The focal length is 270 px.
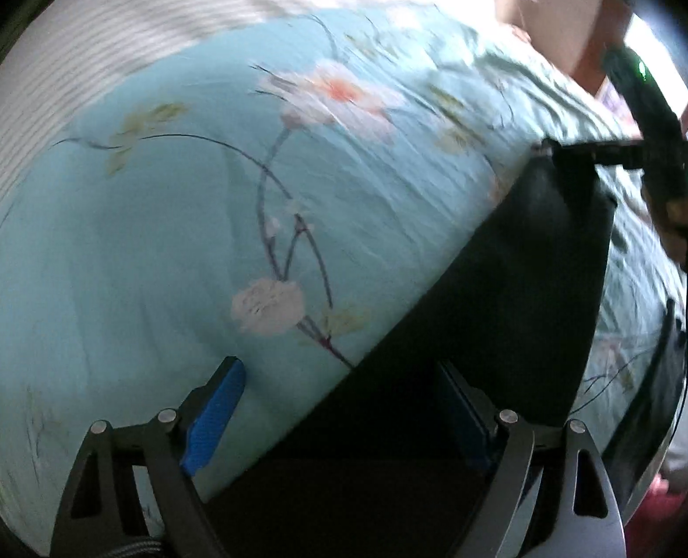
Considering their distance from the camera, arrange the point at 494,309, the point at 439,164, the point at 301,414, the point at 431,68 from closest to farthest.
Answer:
the point at 301,414 < the point at 494,309 < the point at 439,164 < the point at 431,68

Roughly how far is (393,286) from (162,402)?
139mm

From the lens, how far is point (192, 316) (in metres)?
0.12

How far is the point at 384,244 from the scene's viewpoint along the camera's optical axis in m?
0.15

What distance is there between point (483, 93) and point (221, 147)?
0.866 ft

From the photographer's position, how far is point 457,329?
0.442 ft

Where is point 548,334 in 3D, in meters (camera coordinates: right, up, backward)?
(0.128, -0.034, -0.132)

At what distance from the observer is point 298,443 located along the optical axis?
113mm

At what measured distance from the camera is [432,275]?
0.484 ft

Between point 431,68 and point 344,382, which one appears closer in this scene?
point 344,382

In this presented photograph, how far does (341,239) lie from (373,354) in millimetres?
62

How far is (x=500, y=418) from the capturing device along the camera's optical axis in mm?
68

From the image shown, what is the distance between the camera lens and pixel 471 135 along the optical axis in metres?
0.19

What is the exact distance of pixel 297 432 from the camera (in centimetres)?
11.5

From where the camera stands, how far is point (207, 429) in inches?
2.91

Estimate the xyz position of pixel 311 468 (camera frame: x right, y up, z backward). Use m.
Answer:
(-0.015, -0.092, -0.108)

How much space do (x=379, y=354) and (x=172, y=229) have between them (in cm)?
13.0

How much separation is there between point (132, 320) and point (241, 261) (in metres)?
0.07

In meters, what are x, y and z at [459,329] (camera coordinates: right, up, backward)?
(0.062, -0.026, -0.135)

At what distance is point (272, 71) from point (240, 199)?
0.12 m

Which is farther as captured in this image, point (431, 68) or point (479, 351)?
point (431, 68)

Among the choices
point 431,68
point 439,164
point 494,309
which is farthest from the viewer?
point 431,68
